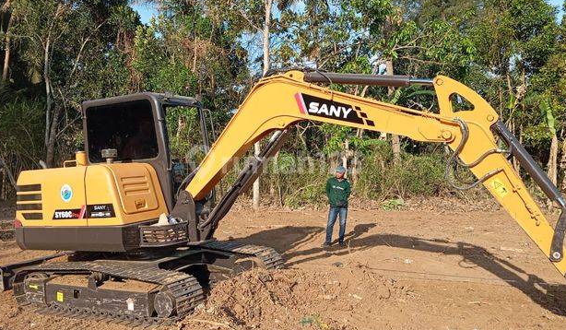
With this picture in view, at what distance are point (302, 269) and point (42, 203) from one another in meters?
3.54

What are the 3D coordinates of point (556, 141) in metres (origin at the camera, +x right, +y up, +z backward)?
(7.95, 0.69, -14.76)

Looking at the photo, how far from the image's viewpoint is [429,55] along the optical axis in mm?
13943

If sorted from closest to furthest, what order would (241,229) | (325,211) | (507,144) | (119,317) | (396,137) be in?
(507,144) < (119,317) < (241,229) < (325,211) < (396,137)

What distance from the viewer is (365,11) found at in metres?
13.8

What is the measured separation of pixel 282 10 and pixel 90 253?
1079cm

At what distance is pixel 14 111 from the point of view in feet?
56.1

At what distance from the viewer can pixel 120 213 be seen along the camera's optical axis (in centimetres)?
549

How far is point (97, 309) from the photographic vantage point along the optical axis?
567cm

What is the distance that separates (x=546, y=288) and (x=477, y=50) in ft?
37.3

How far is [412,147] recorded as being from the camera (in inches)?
760

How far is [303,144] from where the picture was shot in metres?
16.1

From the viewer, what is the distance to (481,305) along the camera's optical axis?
5.97m

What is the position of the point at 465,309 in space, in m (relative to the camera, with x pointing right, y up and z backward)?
(2.11, -1.66, -5.84)

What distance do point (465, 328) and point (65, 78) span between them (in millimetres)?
17302

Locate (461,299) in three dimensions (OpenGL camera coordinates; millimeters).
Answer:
(2189, -1646, -6222)

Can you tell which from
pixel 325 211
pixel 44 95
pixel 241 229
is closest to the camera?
pixel 241 229

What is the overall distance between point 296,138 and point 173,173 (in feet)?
34.9

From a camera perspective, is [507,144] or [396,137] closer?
[507,144]

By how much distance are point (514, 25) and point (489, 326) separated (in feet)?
42.8

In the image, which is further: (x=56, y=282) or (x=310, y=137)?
(x=310, y=137)

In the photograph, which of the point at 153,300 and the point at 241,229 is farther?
the point at 241,229

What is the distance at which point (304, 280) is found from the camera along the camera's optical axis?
20.6 feet
